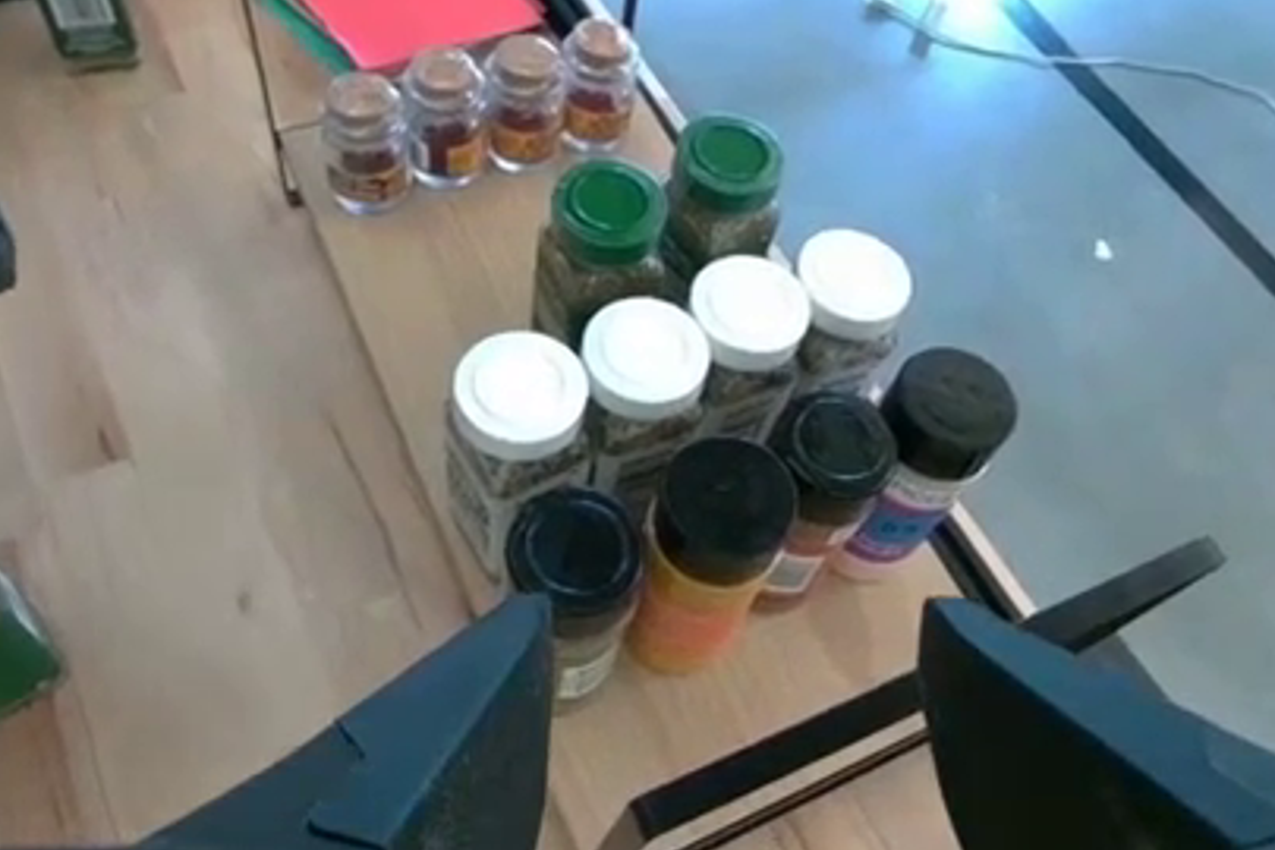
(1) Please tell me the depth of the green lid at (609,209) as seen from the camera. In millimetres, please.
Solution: 386 millimetres.
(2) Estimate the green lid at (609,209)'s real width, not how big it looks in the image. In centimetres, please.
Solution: 4.3 centimetres.
